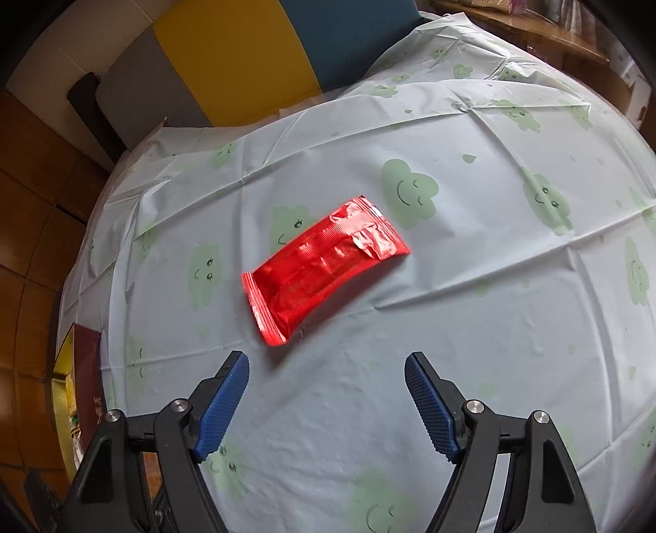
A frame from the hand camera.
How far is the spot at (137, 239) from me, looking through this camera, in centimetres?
About 26.9 cm.
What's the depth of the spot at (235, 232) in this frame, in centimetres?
It's about 21.7 cm away.
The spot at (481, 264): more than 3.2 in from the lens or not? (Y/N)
Y
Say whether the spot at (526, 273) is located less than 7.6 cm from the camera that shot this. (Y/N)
N
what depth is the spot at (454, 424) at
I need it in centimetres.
The camera is 6.3 cm from the spot at (454, 424).
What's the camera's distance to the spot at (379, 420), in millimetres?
It's roughly 134 mm from the lens.
